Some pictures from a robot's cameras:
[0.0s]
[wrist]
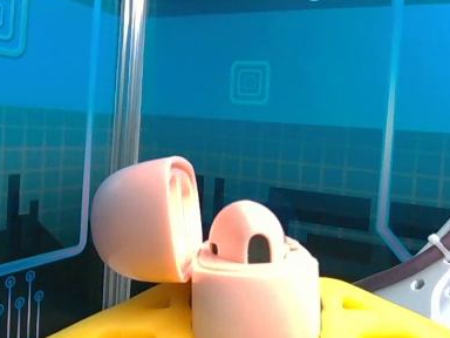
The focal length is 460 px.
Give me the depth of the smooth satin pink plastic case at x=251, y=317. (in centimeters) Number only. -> 6.6
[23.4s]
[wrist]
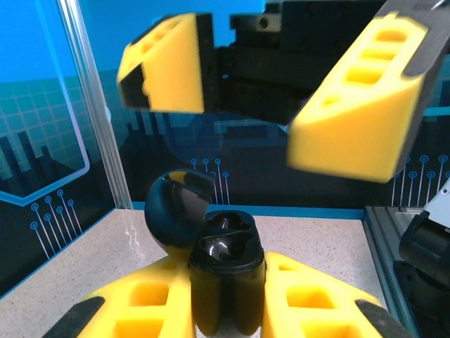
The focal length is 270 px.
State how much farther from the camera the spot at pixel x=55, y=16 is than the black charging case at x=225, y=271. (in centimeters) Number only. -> 62.1
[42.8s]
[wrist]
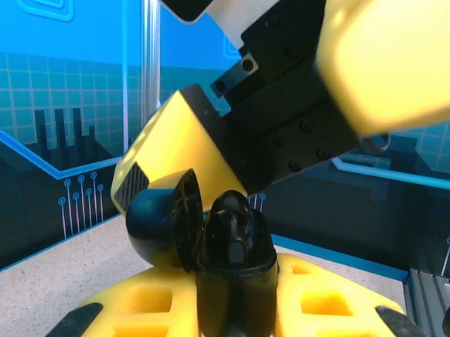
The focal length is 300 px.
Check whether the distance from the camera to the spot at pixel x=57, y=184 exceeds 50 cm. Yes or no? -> yes
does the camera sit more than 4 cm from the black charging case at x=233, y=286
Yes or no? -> yes
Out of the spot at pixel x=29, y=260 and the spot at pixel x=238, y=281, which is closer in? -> spot at pixel x=238, y=281
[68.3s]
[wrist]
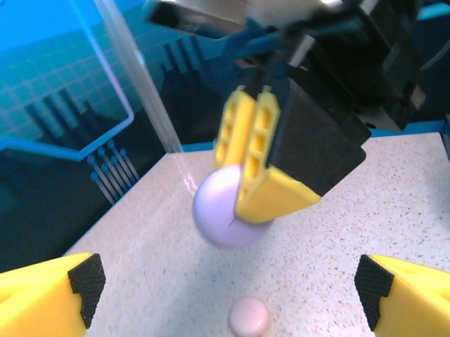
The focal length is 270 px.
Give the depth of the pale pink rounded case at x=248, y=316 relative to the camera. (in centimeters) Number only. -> 32.3
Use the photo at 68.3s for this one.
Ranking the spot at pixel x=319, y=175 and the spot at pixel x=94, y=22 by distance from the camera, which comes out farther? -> spot at pixel x=94, y=22
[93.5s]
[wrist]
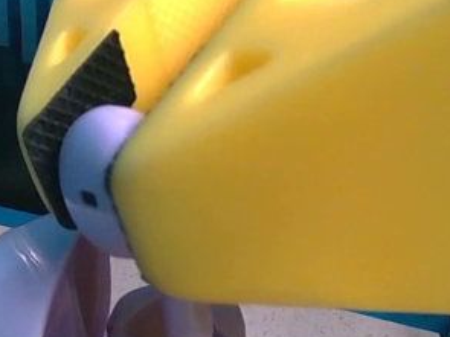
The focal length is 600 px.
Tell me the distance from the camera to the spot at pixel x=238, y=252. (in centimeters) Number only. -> 5.1
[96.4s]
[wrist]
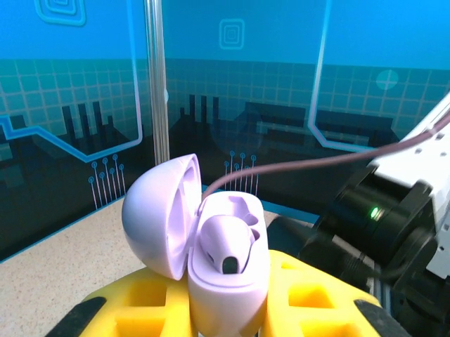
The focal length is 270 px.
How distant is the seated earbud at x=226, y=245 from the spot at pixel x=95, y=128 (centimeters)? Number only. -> 78.6
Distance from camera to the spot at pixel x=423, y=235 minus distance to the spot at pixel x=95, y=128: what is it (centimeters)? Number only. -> -54.3
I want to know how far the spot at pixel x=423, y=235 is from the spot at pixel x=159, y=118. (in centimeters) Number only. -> 84.4
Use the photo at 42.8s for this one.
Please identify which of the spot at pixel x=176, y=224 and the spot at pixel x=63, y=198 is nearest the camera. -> spot at pixel x=176, y=224
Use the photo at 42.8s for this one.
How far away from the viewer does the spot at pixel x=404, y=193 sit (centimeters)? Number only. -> 63.9
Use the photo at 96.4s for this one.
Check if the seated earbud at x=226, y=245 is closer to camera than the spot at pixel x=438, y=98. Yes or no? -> yes
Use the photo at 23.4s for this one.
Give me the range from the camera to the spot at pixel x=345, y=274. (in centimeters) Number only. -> 49.3
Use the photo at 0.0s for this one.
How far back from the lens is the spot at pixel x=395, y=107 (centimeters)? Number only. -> 67.7
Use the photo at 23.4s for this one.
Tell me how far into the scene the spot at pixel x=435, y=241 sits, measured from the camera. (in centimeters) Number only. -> 34.1
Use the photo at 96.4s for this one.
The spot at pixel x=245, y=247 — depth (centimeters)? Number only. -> 6.2
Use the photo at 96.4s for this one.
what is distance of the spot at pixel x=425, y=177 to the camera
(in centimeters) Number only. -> 22.2
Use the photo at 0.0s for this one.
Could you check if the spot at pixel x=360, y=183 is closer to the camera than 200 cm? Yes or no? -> yes
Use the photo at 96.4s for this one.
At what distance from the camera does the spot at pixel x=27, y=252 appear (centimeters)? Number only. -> 60.6
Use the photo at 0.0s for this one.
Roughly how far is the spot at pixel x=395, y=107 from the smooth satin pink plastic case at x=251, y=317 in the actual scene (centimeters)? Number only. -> 67.3
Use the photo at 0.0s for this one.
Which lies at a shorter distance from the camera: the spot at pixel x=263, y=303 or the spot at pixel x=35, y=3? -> spot at pixel x=263, y=303
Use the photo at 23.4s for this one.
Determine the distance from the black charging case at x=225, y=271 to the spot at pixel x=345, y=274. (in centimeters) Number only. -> 50.9
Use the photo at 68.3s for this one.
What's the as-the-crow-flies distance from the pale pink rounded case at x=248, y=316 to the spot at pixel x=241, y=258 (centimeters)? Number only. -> 10.9
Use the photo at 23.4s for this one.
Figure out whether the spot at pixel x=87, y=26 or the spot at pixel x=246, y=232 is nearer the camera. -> spot at pixel x=246, y=232
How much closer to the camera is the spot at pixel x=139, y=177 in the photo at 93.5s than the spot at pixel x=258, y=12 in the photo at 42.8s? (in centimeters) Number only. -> 7.9
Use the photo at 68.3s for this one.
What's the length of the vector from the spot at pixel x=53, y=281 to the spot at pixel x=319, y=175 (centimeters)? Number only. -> 10.7
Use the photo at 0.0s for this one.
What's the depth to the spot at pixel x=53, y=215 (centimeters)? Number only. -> 80.7
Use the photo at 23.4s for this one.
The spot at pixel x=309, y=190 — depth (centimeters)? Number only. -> 72.4
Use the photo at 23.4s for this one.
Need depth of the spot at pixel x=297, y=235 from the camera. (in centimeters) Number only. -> 61.8
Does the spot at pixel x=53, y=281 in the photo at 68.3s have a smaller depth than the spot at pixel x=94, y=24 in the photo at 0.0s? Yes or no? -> yes
